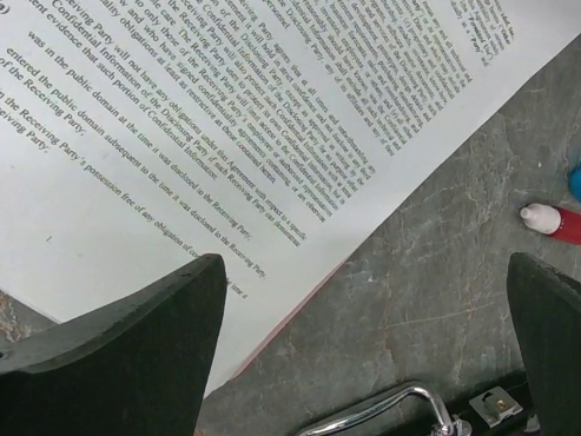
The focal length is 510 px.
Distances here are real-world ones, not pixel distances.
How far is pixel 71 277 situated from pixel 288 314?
10.2cm

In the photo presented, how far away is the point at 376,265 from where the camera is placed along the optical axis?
28.3 centimetres

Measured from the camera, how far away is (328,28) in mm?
220

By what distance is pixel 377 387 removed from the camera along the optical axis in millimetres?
317

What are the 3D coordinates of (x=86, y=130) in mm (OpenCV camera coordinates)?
(-75, -33, 205)

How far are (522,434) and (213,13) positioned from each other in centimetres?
31.9

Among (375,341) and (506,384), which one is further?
(506,384)

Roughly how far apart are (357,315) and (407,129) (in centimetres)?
11.0

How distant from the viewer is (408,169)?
260 mm

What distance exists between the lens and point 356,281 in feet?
0.923

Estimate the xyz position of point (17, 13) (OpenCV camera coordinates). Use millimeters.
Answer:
(-90, -69, 184)

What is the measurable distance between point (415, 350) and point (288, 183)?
0.492 ft

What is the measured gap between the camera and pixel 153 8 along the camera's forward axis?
196 mm

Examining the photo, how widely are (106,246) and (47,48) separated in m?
0.079

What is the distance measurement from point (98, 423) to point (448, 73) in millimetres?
220

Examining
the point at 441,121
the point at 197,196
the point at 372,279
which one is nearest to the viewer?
the point at 197,196

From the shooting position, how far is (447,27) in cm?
23.7

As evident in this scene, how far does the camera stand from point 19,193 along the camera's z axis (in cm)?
20.5

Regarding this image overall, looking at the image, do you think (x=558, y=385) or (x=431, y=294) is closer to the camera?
(x=558, y=385)

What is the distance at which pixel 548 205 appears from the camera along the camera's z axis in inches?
12.31

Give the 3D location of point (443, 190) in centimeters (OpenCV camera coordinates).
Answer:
(8.7, -1.6, 28.0)

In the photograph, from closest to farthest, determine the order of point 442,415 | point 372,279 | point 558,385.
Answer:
point 558,385
point 372,279
point 442,415

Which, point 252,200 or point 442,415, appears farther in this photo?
point 442,415
